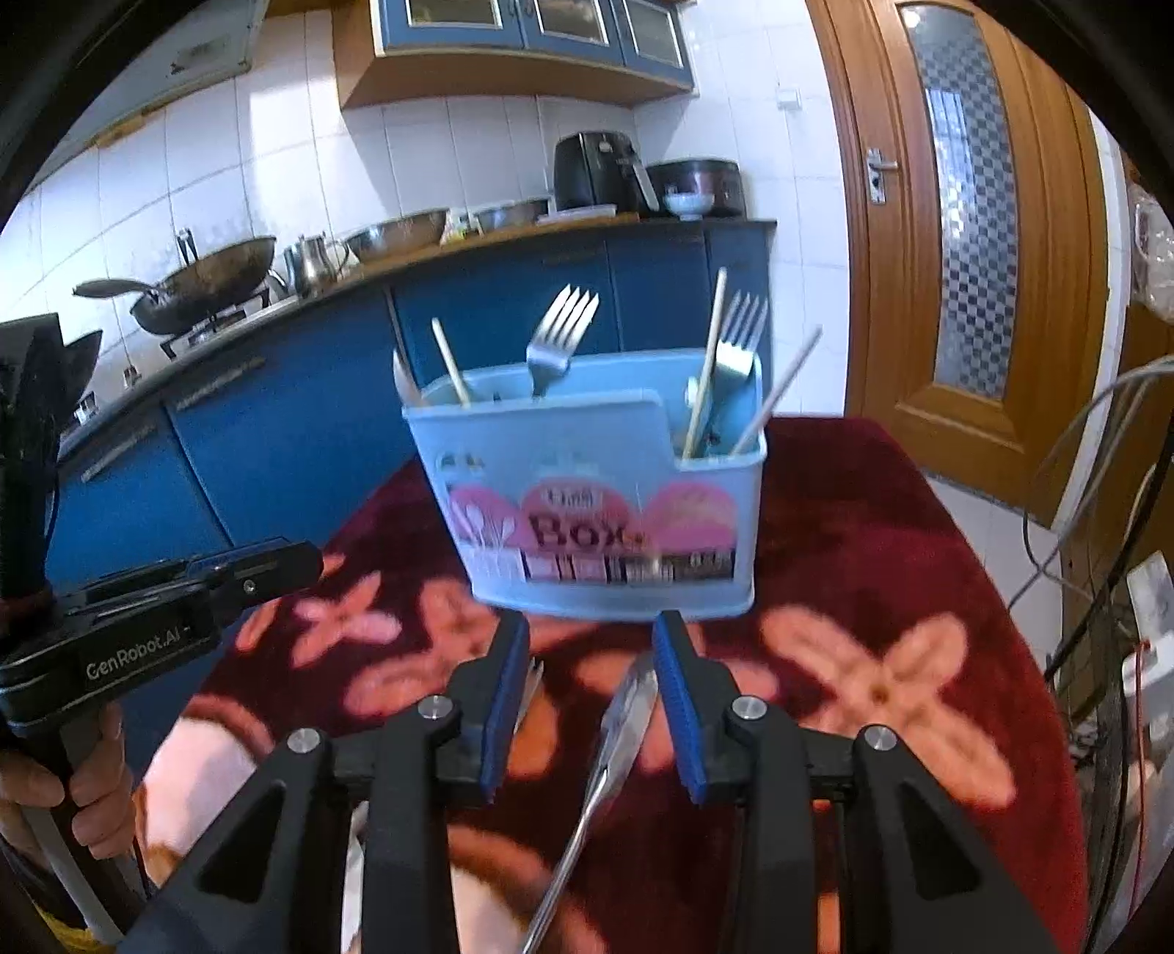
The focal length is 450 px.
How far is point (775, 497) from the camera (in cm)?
34.7
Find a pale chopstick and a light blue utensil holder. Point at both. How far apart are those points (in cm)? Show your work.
Pale chopstick: at (780, 389), depth ≈ 20.8 cm
Light blue utensil holder: at (569, 501), depth ≈ 22.7 cm
Gap in the image plane ≈ 12.1 cm
Depth gap = 22.7 - 20.8 = 1.9 cm
Total distance = √(gap in the image plane² + depth gap²) = √(12.1² + 1.9²) = 12.2 cm
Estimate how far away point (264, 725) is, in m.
0.207
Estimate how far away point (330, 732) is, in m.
0.206
